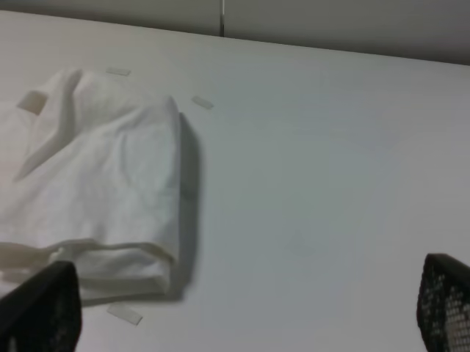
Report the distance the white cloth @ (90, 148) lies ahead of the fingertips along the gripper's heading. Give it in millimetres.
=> approximately 286 millimeters
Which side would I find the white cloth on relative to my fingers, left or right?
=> left
